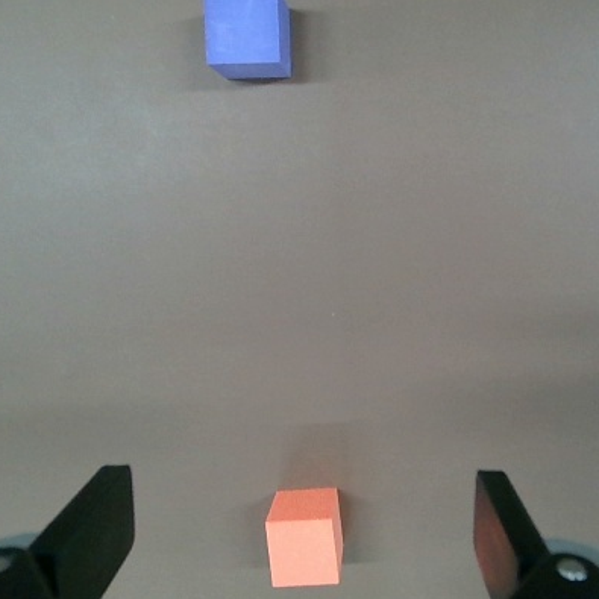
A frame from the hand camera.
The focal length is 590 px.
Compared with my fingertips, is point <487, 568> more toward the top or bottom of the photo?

Point <487, 568> is nearer the bottom of the photo than the fingertips.

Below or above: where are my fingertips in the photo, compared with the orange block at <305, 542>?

In the photo, the fingertips are above the orange block at <305, 542>.

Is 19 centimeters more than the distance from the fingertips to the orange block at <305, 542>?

No

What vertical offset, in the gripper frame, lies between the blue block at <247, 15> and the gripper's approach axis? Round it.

The tool-frame vertical offset from the gripper line to the blue block at <247, 15> comes out to 22 centimeters up.

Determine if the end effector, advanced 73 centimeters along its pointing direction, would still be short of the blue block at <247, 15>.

No

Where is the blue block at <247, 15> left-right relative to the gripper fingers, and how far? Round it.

The lateral offset of the blue block at <247, 15> from the gripper fingertips is 7 centimeters to the left.

